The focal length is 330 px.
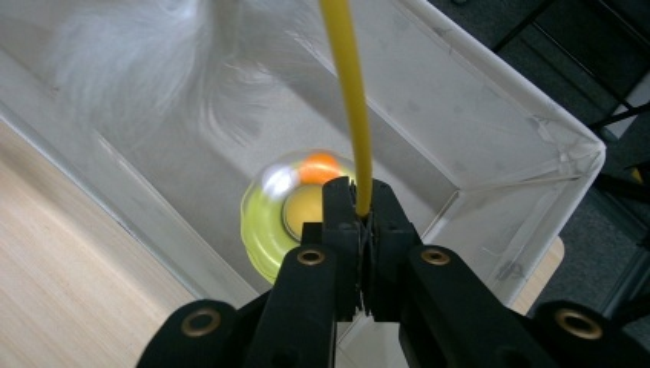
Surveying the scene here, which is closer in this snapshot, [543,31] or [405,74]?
[405,74]

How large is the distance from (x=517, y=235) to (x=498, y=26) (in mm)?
1308

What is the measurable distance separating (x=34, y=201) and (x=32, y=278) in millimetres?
85

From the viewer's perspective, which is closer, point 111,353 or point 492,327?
point 492,327

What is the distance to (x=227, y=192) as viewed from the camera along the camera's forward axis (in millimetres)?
401

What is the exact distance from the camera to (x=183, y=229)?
15.10 inches

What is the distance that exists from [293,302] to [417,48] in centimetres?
31.3

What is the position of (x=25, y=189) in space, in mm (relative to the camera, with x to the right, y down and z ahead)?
(-343, 7, 380)

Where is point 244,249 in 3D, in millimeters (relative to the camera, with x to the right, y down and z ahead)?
(-94, 77, 391)

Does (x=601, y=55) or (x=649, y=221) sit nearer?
(x=649, y=221)

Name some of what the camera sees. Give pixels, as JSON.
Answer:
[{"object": "yellow wand", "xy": [347, 92]}]

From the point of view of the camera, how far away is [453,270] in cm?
6.8

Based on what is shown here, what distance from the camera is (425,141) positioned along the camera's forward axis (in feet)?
1.390

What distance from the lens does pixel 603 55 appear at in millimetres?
1293

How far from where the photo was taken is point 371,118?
0.437 metres

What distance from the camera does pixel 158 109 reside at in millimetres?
409

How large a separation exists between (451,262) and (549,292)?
128.1 centimetres

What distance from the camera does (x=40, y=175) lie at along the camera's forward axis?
38.4 cm
